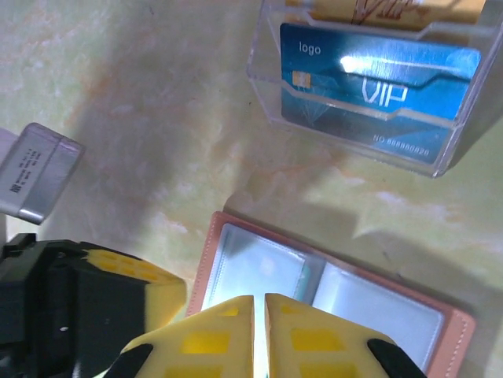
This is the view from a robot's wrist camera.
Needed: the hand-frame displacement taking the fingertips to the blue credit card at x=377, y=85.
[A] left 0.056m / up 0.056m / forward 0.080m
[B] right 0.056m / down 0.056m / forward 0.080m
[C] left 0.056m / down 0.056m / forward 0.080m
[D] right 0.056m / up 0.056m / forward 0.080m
D
